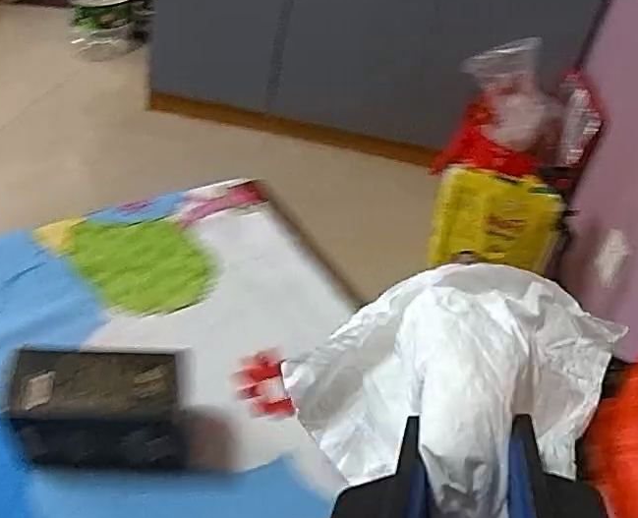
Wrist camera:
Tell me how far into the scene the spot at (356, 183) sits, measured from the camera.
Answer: 163 cm
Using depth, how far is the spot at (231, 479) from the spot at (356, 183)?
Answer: 141 cm
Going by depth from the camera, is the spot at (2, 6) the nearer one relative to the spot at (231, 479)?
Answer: no
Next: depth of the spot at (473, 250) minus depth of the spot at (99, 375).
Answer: 92 cm
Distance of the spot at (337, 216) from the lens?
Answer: 150 cm
